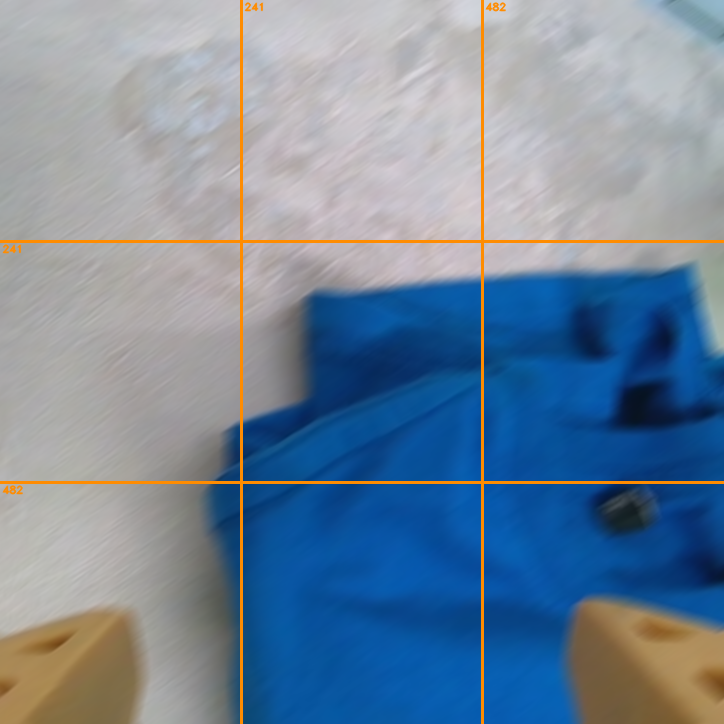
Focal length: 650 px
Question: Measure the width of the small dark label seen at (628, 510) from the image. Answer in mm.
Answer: 18 mm

